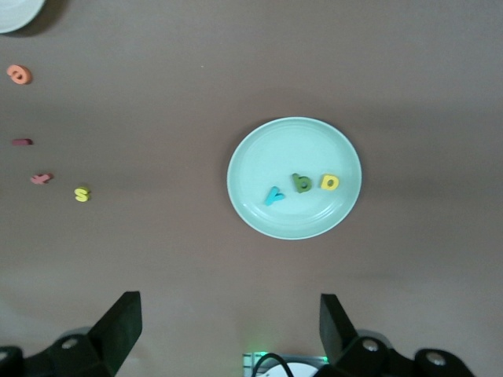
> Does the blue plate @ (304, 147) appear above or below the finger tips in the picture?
Above.
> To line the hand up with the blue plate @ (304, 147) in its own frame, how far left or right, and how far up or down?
Right: 8.9 cm, then up: 8.9 cm.
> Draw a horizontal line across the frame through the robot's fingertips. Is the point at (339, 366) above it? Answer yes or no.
No.
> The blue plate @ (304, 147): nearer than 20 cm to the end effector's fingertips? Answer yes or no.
No.
